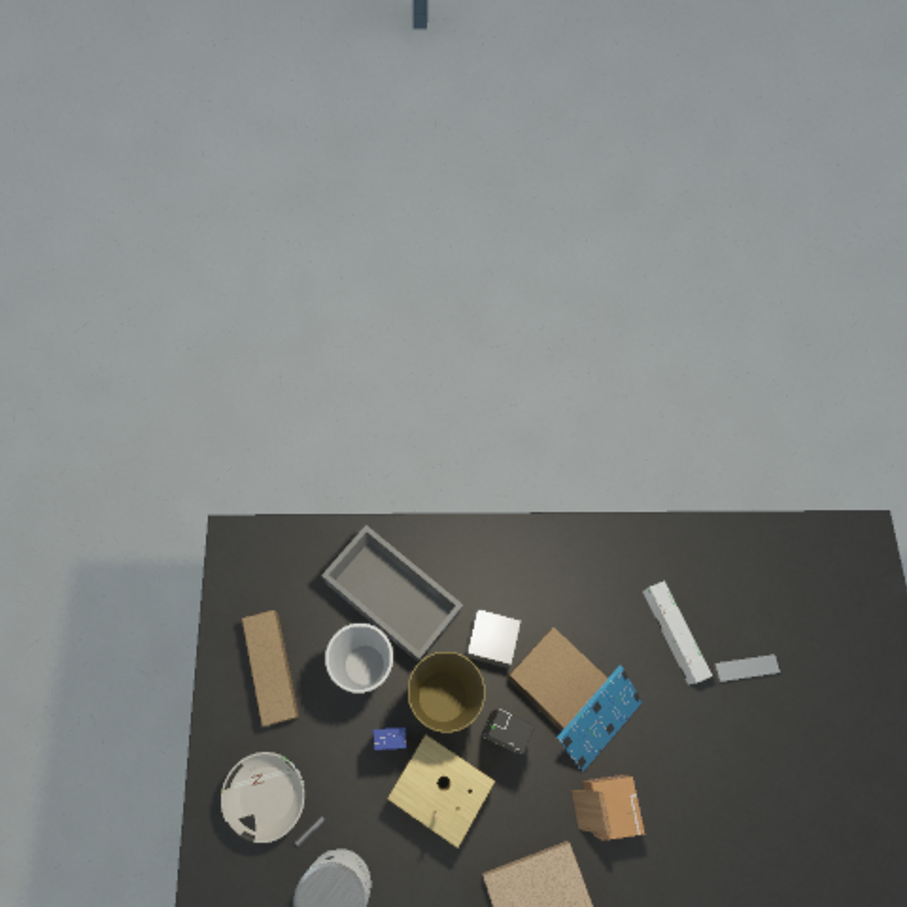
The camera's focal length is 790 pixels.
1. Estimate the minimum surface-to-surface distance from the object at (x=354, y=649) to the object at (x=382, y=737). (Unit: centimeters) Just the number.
4.3
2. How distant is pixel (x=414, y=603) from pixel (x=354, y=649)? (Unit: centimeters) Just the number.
9.5
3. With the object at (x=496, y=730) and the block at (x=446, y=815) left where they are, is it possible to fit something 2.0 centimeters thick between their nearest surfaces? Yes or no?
Yes
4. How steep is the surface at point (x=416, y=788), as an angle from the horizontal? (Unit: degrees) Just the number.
0
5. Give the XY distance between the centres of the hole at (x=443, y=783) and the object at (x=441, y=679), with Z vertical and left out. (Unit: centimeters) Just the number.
9.7
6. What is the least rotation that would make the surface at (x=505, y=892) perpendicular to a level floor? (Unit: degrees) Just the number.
90
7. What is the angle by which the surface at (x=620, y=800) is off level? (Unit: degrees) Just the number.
0
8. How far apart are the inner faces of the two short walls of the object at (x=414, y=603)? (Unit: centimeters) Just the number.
14.4
